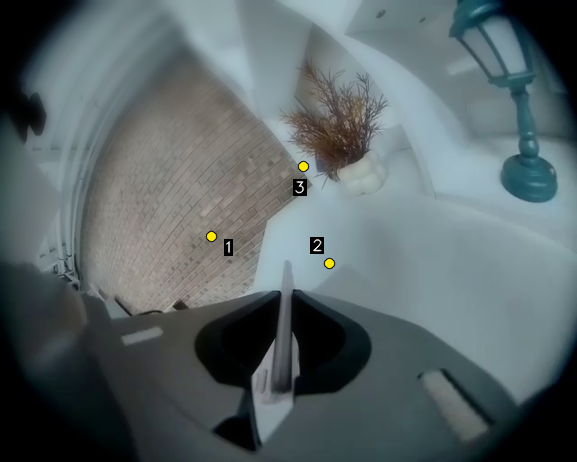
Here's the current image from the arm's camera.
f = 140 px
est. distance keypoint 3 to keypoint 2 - 71cm
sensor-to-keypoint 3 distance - 77cm
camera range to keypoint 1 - 98cm
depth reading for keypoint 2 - 20cm
